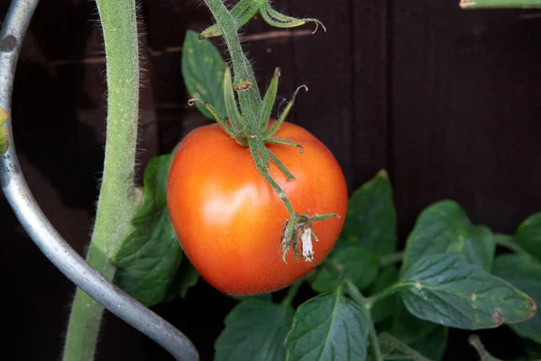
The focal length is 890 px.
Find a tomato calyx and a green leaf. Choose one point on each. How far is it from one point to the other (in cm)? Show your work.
Tomato calyx: at (300, 236), depth ≈ 33.0 cm
Green leaf: at (151, 241), depth ≈ 41.6 cm
Difference in the image plane ≈ 6.8 cm
Depth difference = 41.6 - 33.0 = 8.6 cm
Distance = √(difference in the image plane² + depth difference²) = √(6.8² + 8.6²) = 11.0 cm
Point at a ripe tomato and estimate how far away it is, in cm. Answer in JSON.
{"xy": [250, 208], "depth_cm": 34.7}
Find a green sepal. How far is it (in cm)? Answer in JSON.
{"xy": [269, 101], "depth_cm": 36.8}
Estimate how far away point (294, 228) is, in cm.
32.9
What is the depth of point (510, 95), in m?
0.505
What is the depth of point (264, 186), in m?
0.348
